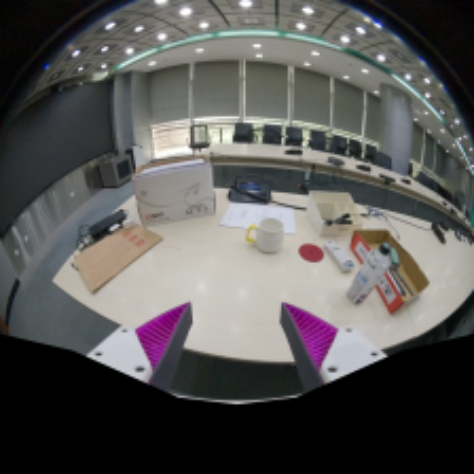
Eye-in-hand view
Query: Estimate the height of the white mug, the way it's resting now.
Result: It's 8.4 cm tall.
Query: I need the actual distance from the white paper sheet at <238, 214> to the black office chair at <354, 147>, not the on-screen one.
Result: Around 566.9 cm, point to point.
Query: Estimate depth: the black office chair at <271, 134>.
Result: 409.4 cm from the camera.
